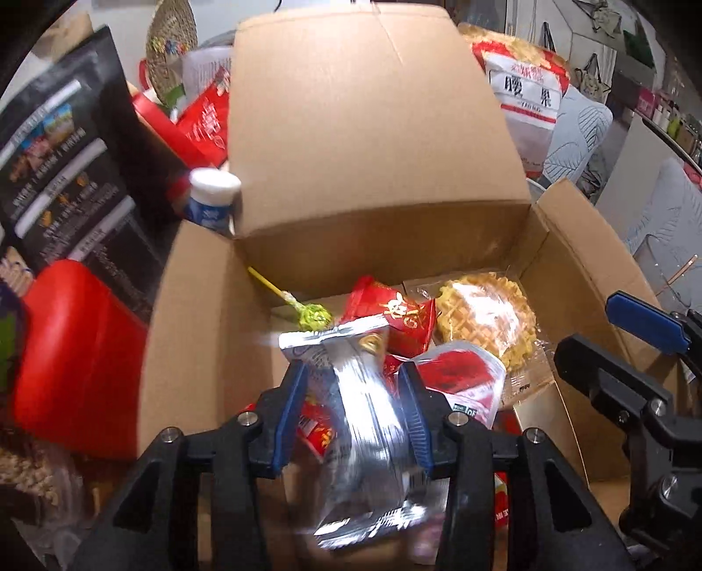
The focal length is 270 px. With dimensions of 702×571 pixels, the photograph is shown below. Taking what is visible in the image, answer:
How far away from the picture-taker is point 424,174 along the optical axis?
0.168m

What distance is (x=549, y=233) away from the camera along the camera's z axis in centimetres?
16.6

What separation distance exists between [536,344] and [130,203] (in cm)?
33.1

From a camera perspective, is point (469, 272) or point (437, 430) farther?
point (469, 272)

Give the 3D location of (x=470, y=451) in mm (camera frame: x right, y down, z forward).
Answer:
(34, 43, 61)

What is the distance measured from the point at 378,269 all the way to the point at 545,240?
14.3 cm

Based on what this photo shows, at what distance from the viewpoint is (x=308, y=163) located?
162mm

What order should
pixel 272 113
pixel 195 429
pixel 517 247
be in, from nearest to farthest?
pixel 195 429 < pixel 272 113 < pixel 517 247

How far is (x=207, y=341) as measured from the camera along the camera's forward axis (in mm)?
116

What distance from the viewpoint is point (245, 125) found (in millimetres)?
156

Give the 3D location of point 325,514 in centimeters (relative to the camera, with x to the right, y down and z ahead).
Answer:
(-1.0, 8.9, 8.4)

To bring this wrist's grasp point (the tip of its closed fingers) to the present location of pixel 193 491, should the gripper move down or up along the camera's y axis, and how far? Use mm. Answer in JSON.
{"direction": "down", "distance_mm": 22}

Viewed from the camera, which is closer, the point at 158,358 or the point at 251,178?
the point at 158,358

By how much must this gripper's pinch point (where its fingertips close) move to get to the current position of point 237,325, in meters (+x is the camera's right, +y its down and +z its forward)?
(-0.066, -0.019, 0.018)

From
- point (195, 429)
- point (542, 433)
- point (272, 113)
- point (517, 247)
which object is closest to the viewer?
point (542, 433)

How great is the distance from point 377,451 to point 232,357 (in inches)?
3.48

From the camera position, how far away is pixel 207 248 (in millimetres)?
140

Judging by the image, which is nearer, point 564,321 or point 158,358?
point 158,358

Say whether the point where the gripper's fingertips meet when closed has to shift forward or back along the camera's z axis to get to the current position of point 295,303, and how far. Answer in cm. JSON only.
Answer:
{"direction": "forward", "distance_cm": 6.7}

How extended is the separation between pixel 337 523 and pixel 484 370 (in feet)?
0.382

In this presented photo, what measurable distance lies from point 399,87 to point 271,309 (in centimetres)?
21.5

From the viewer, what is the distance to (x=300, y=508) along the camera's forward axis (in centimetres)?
13.5

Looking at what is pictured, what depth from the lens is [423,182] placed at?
0.169 meters

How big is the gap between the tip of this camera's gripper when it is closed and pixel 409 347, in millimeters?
66

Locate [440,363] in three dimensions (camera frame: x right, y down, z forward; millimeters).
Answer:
(53, 39, 150)

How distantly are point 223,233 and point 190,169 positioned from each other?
5.7 cm

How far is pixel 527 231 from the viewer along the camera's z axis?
192 millimetres
